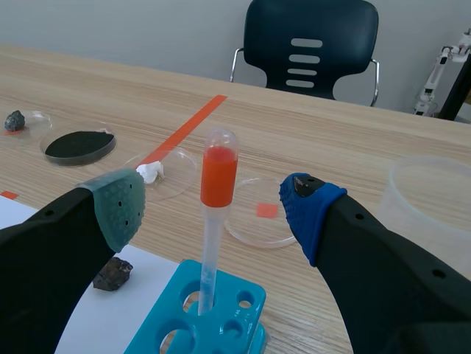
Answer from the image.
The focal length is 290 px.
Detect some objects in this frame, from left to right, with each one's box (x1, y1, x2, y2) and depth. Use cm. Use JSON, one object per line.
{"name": "clear petri dish", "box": [0, 110, 52, 149], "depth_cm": 41.5}
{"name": "white paper sheet", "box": [0, 197, 178, 354], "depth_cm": 20.4}
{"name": "gray rock", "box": [4, 110, 25, 131], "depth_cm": 39.1}
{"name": "clear petri dish", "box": [40, 122, 116, 167], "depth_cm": 37.8}
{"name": "clear plastic container", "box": [40, 122, 116, 167], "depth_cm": 39.9}
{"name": "black powder", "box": [45, 131, 116, 165], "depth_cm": 36.8}
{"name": "dark brown rock", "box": [93, 257, 133, 291], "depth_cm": 21.8}
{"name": "clear petri dish", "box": [124, 148, 197, 201], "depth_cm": 34.7}
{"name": "blue tube rack", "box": [125, 260, 267, 354], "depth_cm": 13.9}
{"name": "white crumpled tissue", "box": [136, 161, 165, 184], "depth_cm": 31.6}
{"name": "plastic pipette", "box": [198, 129, 238, 315], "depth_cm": 9.9}
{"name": "clear petri dish", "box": [225, 178, 295, 249], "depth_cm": 28.7}
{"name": "dark blue chair", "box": [230, 0, 379, 106], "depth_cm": 101.5}
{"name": "clear plastic container", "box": [377, 156, 471, 279], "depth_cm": 21.4}

